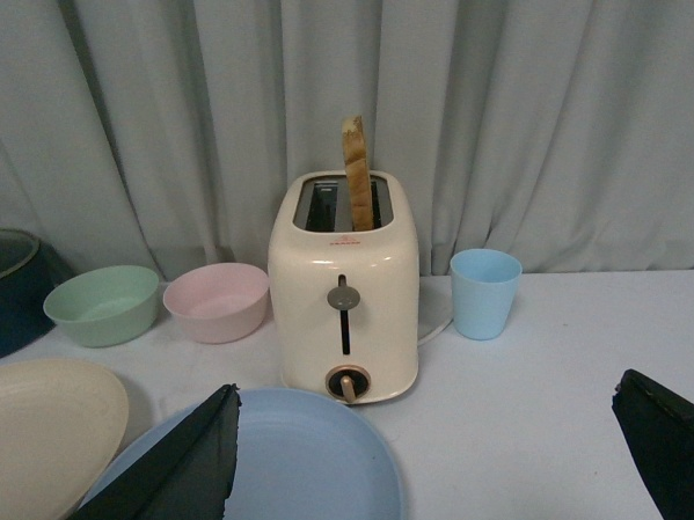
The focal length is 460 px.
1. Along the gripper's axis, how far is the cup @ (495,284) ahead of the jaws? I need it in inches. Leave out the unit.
13.0
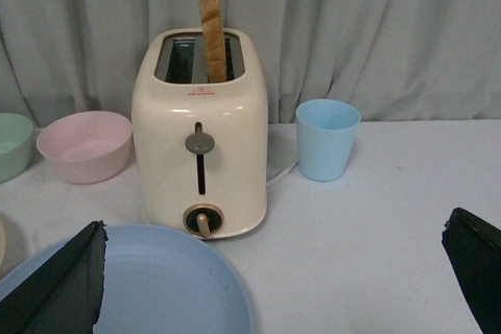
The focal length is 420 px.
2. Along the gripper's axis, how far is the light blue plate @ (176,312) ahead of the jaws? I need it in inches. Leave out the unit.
6.2
